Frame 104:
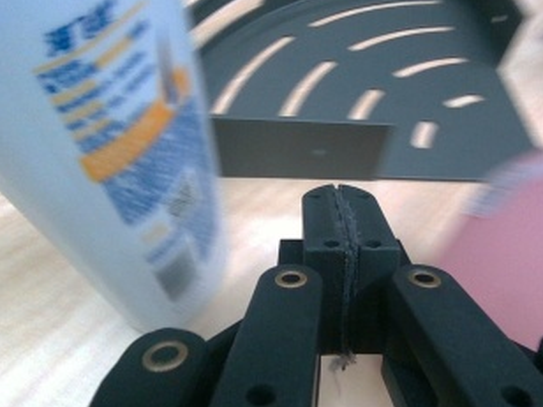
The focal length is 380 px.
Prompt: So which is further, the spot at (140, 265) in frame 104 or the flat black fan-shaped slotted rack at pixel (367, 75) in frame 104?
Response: the flat black fan-shaped slotted rack at pixel (367, 75) in frame 104

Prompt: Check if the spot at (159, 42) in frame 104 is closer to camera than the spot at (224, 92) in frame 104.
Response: yes

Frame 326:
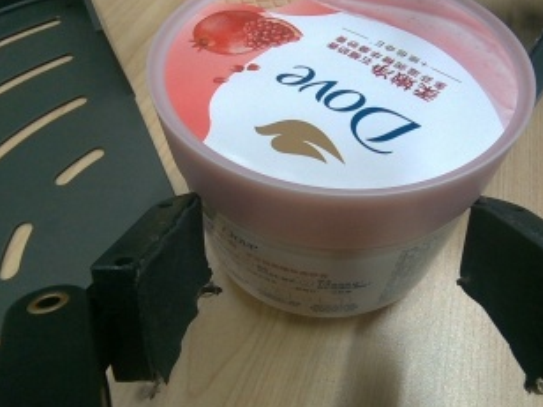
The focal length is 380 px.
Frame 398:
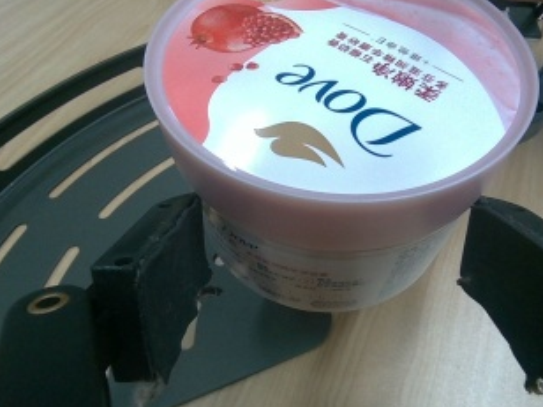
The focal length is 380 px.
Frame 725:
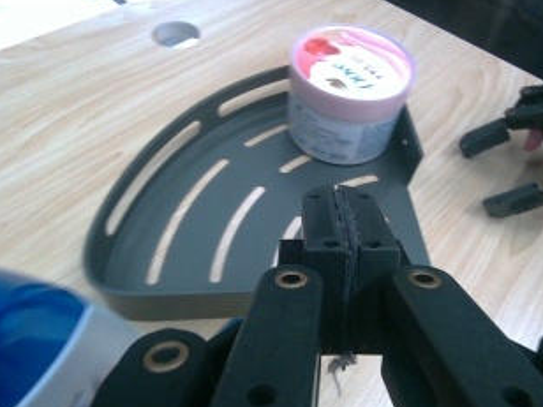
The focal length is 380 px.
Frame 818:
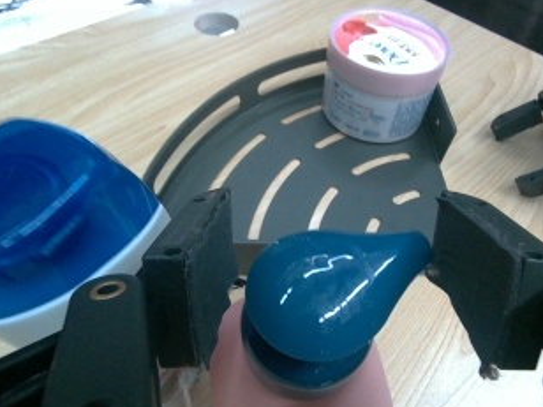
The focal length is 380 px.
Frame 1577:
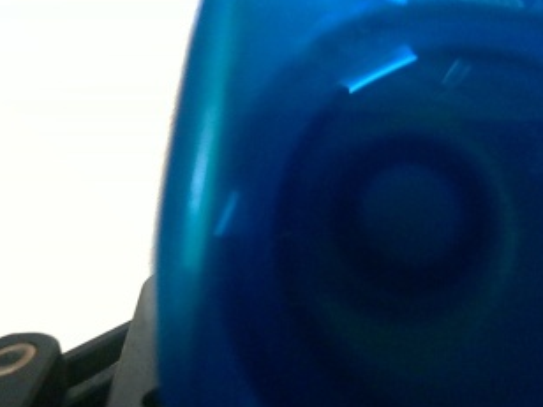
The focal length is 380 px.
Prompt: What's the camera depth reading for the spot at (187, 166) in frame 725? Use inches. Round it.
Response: 12 inches

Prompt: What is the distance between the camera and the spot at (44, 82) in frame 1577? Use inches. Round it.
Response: 11 inches

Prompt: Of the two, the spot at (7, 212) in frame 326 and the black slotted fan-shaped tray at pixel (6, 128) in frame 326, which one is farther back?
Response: the black slotted fan-shaped tray at pixel (6, 128) in frame 326

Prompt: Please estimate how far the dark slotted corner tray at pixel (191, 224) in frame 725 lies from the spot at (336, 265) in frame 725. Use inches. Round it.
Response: 8 inches

